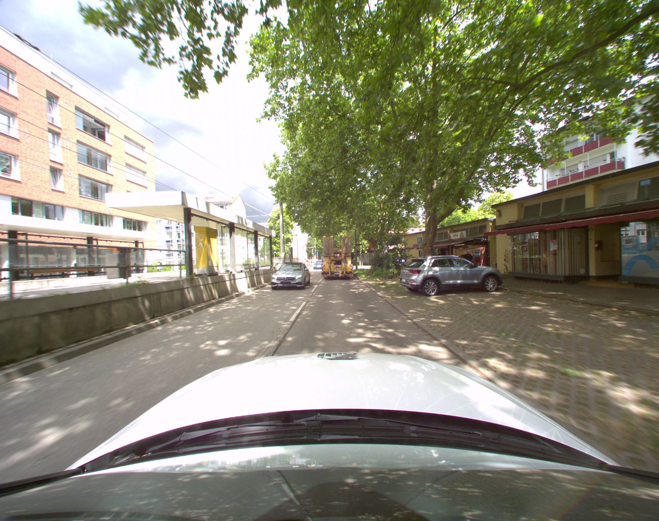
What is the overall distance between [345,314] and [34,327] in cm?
596

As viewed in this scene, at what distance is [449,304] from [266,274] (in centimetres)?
1201

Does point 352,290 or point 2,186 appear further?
point 2,186

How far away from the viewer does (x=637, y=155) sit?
344cm

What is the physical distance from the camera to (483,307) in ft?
23.9

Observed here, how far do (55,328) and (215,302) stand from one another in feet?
15.6

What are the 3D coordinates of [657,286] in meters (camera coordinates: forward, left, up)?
(8.13, -10.65, -0.88)

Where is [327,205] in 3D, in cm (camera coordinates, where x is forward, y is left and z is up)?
(1169, 34, 248)

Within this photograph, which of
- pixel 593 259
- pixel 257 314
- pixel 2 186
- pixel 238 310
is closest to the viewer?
pixel 257 314

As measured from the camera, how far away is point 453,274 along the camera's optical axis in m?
9.89

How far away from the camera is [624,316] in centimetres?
556

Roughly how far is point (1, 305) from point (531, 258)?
54.7 ft

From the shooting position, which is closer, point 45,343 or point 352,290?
point 45,343

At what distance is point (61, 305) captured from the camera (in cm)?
416

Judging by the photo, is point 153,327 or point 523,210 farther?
point 523,210

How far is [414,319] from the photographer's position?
627 centimetres

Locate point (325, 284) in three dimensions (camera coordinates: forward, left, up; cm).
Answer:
(1678, 61, -168)

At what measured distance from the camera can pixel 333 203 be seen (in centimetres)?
1159

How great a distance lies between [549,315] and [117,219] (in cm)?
3231

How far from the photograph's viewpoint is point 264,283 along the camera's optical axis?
1608 centimetres

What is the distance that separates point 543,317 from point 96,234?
19829mm

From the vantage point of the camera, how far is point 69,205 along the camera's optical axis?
64.4 ft

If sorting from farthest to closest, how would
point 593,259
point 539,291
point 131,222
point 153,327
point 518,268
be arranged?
1. point 131,222
2. point 518,268
3. point 593,259
4. point 539,291
5. point 153,327
